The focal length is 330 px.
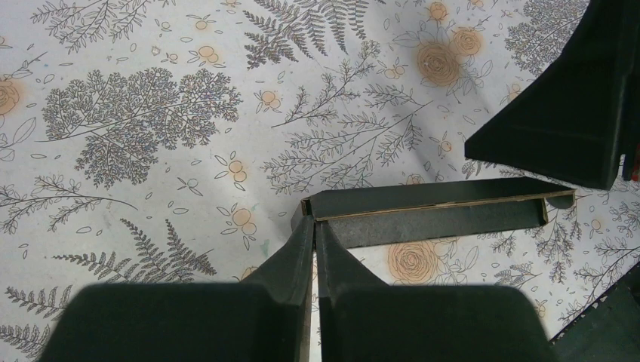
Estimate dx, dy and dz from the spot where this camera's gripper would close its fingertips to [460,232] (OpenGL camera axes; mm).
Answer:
(73, -6, -16)

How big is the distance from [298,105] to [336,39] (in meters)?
0.070

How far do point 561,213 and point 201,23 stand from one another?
33.5cm

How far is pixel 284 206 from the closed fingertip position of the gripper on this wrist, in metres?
0.088

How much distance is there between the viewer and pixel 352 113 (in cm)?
26.0

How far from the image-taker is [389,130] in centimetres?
26.2

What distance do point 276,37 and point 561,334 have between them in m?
0.324

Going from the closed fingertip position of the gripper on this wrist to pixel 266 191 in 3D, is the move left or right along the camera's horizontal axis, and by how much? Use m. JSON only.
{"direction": "left", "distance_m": 0.037}

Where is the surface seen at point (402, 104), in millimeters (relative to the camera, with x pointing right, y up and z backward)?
(67, 67, -270)

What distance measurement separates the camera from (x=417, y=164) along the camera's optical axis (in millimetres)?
259

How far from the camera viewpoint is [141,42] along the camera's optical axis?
24.2 cm

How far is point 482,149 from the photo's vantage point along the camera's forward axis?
202 millimetres

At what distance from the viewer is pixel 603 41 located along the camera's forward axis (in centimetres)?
13.5

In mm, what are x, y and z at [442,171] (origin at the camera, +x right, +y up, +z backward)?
(98, 10, -262)

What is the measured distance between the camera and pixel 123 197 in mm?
216

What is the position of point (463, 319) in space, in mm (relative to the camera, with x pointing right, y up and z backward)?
(14, -13, -32)

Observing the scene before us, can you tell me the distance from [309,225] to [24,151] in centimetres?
21.0

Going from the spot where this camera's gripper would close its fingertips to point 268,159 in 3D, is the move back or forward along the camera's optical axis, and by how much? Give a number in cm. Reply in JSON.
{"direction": "forward", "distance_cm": 9.0}

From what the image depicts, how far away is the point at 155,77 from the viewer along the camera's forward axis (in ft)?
0.782

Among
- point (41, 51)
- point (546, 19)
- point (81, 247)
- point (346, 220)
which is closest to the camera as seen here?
point (346, 220)

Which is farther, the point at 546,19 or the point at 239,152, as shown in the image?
the point at 546,19

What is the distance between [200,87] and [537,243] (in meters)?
0.294

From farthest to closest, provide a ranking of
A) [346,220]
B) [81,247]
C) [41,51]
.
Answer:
1. [41,51]
2. [81,247]
3. [346,220]

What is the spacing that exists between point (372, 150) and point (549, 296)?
18.1cm

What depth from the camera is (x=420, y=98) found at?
0.274 m

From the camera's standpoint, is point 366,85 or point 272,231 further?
point 366,85

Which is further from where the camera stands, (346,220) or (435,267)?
(435,267)
